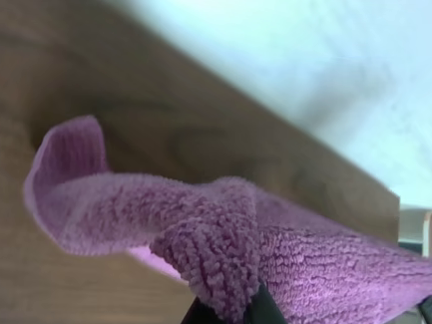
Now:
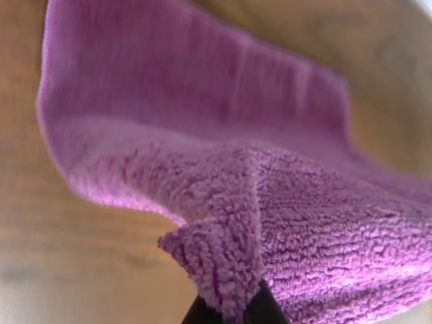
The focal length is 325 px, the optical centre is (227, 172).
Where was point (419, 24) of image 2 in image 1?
[324, 158]
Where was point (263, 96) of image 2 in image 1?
hidden
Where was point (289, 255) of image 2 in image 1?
moved
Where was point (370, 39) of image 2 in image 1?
[285, 174]
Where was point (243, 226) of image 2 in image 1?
on the gripper
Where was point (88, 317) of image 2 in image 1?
out of view
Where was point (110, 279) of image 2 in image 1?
out of view
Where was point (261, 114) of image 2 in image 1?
hidden
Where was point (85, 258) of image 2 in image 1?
out of view
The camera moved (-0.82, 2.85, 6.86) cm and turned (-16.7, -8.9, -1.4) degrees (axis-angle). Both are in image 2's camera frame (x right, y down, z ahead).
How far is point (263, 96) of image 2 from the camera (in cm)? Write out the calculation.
Same point in image 1: hidden, so can't triangulate
Estimated depth ≈ 30.5 cm
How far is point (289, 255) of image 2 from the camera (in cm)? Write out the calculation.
Same point in image 1: it moved, so can't triangulate
Estimated depth ≈ 13.4 cm
